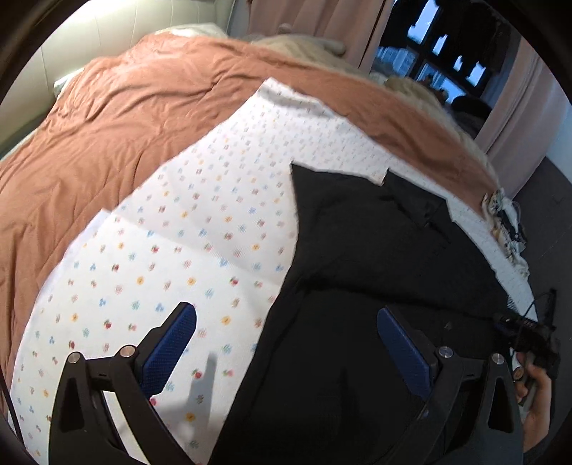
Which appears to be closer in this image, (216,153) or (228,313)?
(228,313)

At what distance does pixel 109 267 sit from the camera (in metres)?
0.159

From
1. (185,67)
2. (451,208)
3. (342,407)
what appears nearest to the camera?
(342,407)

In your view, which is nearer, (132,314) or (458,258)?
(132,314)

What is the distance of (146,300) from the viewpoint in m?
0.157

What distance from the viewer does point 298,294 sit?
19.2cm

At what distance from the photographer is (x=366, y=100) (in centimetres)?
50.5

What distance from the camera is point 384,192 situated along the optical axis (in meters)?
0.359

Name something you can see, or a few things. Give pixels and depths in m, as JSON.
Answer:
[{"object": "white sheet", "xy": [200, 229], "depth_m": 0.220}]

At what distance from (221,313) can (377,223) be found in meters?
0.237

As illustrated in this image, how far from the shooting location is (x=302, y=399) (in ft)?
0.442

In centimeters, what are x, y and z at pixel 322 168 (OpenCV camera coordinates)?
(6.9, -13.1, 37.5)

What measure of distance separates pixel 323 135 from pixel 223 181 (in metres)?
0.298

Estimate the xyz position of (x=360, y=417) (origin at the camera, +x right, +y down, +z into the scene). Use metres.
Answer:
(0.063, 0.145, 0.130)

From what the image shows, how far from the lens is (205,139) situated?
333mm

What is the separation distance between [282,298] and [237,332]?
48mm

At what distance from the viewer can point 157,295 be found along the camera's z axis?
164 millimetres

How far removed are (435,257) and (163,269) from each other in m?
0.380
